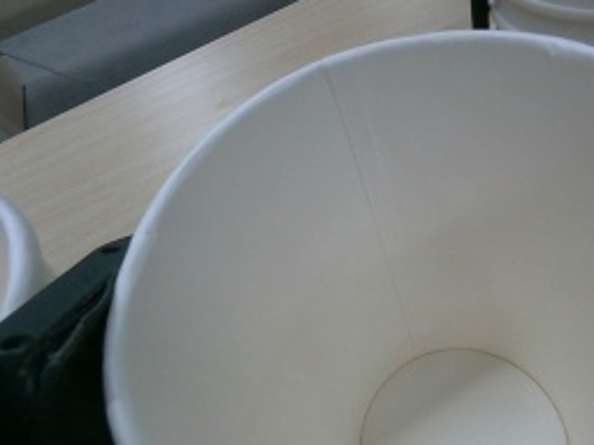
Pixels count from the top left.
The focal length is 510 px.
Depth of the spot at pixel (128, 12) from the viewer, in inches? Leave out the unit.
88.7

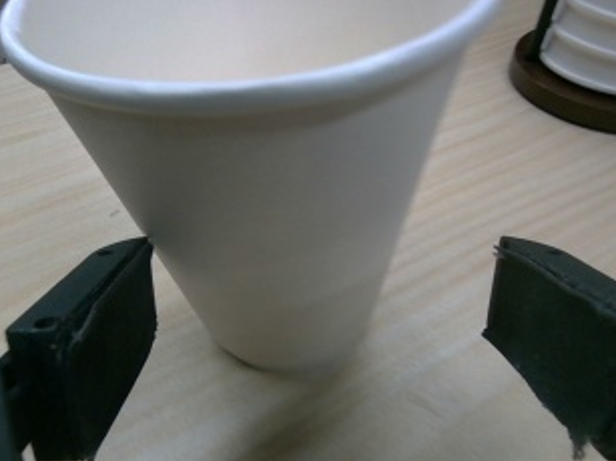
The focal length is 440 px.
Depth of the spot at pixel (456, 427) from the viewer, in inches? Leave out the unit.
5.0

